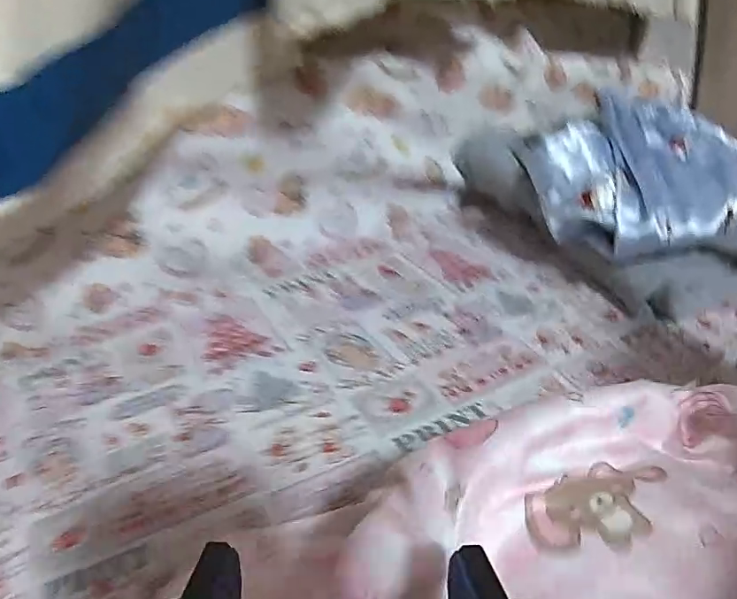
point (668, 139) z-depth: 38.0 cm.
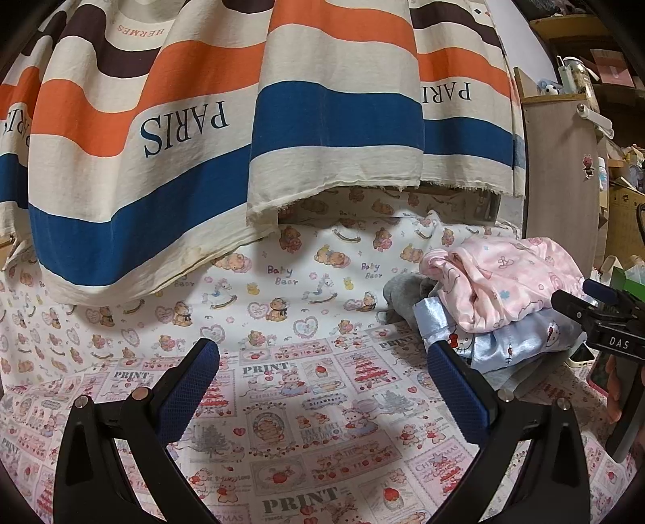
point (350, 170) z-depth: 24.4 cm.
